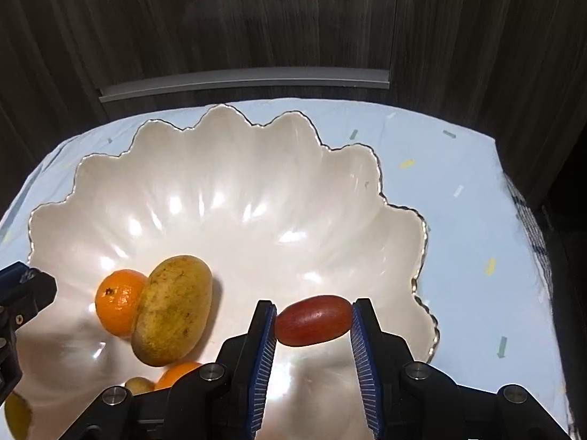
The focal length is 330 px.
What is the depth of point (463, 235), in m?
0.24
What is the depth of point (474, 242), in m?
0.24
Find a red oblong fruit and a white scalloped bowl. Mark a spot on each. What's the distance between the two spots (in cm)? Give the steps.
Red oblong fruit: at (318, 318), depth: about 11.1 cm
White scalloped bowl: at (288, 219), depth: about 24.2 cm
Offset across the image: about 4.1 cm
Depth offset = 24.2 - 11.1 = 13.1 cm
Distance = sqrt(offset across the image^2 + depth offset^2) = sqrt(4.1^2 + 13.1^2) = 13.7 cm
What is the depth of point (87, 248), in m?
0.22
